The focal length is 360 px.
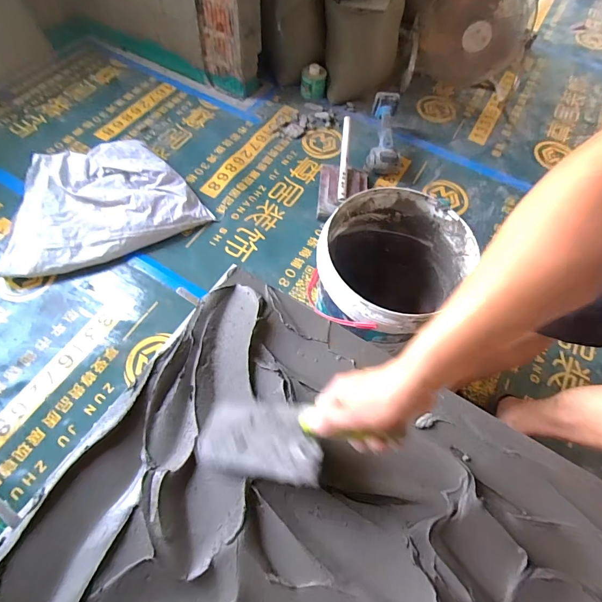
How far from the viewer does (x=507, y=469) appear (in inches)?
20.90

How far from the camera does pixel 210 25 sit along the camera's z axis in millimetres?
1199

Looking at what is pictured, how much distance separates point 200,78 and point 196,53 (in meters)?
0.083

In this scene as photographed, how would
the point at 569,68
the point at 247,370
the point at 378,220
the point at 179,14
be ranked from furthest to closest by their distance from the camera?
1. the point at 569,68
2. the point at 179,14
3. the point at 378,220
4. the point at 247,370

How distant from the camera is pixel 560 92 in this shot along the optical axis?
1546 millimetres

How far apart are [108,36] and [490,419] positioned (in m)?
1.877

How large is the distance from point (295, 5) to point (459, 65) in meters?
0.678

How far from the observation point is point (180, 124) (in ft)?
4.189

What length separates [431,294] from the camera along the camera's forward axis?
0.828m

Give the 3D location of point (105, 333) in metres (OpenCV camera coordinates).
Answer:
(-0.528, 0.087, 0.952)

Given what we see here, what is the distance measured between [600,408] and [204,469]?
64.5cm

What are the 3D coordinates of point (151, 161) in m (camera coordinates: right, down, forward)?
(-0.475, -0.444, 1.108)

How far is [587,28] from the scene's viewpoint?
1.804m

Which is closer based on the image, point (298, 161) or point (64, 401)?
point (64, 401)

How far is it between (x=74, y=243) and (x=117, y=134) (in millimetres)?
492

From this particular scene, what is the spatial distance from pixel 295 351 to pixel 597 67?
2.116m

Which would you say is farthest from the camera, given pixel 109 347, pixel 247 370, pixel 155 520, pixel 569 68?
pixel 569 68

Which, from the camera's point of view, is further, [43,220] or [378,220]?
[43,220]

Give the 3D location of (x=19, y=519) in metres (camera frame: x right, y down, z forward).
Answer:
(-0.375, 0.290, 0.474)

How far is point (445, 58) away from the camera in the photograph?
4.547 feet

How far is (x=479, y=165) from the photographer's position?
4.248 ft

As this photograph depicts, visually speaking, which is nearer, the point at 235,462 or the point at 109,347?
the point at 235,462

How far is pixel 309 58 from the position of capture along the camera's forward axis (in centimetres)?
138.3
